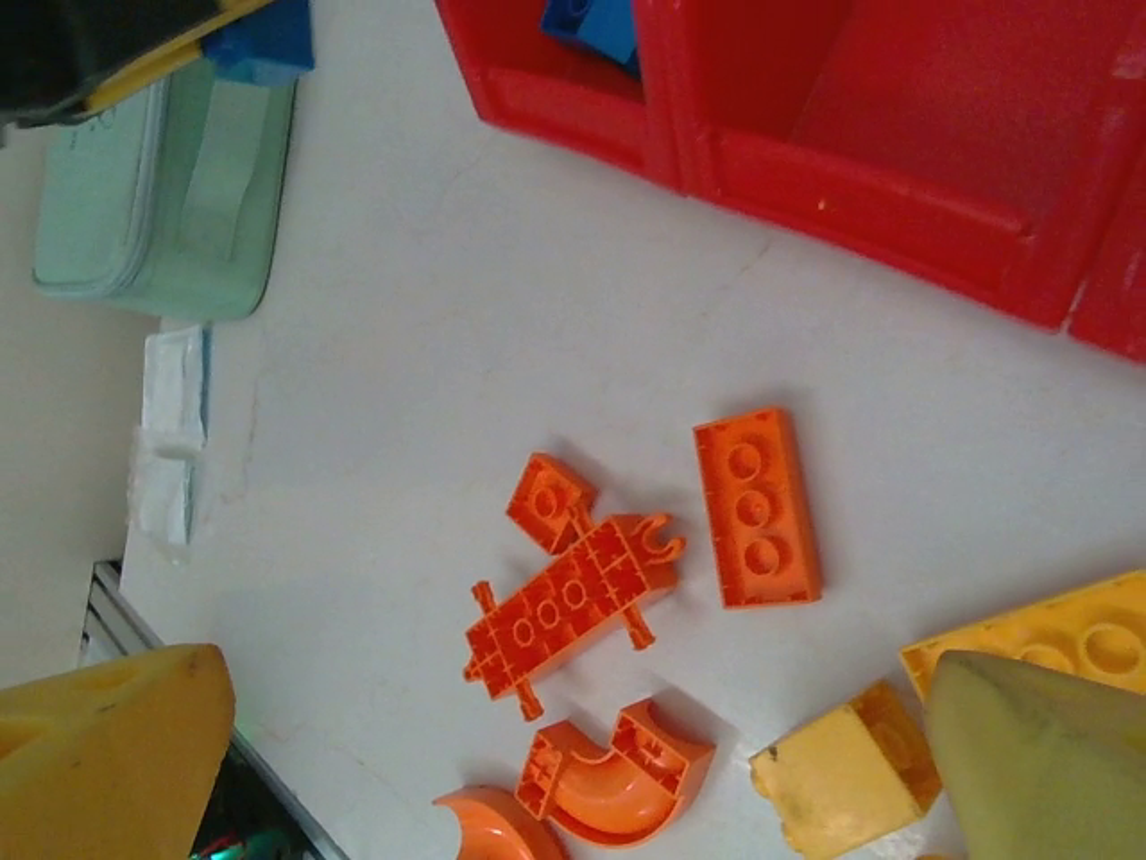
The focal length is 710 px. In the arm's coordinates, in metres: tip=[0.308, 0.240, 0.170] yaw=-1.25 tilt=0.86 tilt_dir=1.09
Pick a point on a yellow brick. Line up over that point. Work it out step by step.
Yellow brick: pixel (849, 778)
Where the gripper would land: (899, 584)
Offset right in the image ≈ -0.006 m
Offset up in the image ≈ -0.051 m
Image right, in the arm's axes = (cos(yaw), sin(yaw)) = (cos(-1.25), sin(-1.25)) = (0.315, -0.949)
Image up, in the arm's axes = (-sin(yaw), cos(yaw)) = (0.949, 0.315)
Move = offset right × image right + offset up × image up = -0.006 × (0.315, -0.949) + (-0.051) × (0.949, 0.315) = (-0.050, -0.010) m
New position = tip + move = (0.308, 0.240) + (-0.050, -0.010) = (0.258, 0.230) m
Length of the move = √((-0.050)² + (-0.010)²) = 0.051 m
Lined up already (within 0.02 m)? 0.051 ≥ 0.02, so no
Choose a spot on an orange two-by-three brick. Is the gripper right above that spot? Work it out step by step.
Orange two-by-three brick: pixel (749, 461)
Where the gripper would land: (899, 584)
Offset right in the image ≈ -0.044 m
Offset up in the image ≈ 0.039 m
Image right, in the arm's axes = (cos(yaw), sin(yaw)) = (cos(-1.25), sin(-1.25)) = (0.315, -0.949)
Image up, in the arm's axes = (-sin(yaw), cos(yaw)) = (0.949, 0.315)
Move = offset right × image right + offset up × image up = -0.044 × (0.315, -0.949) + 0.039 × (0.949, 0.315) = (0.023, 0.054) m
New position = tip + move = (0.308, 0.240) + (0.023, 0.054) = (0.331, 0.294) m
Length of the move = √(0.023² + 0.054²) = 0.059 m
Lined up (within 0.02 m)? 0.059 ≥ 0.02, so no
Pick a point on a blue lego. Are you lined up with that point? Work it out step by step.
Blue lego: pixel (264, 49)
Where the gripper would land: (899, 584)
Offset right in the image ≈ -0.118 m
Offset up in the image ≈ 0.148 m
Image right, in the arm's axes = (cos(yaw), sin(yaw)) = (cos(-1.25), sin(-1.25)) = (0.315, -0.949)
Image up, in the arm's axes = (-sin(yaw), cos(yaw)) = (0.949, 0.315)
Move = offset right × image right + offset up × image up = -0.118 × (0.315, -0.949) + 0.148 × (0.949, 0.315) = (0.103, 0.159) m
New position = tip + move = (0.308, 0.240) + (0.103, 0.159) = (0.411, 0.399) m
Length of the move = √(0.103² + 0.159²) = 0.189 m
Lined up (within 0.02 m)? 0.189 ≥ 0.02, so no
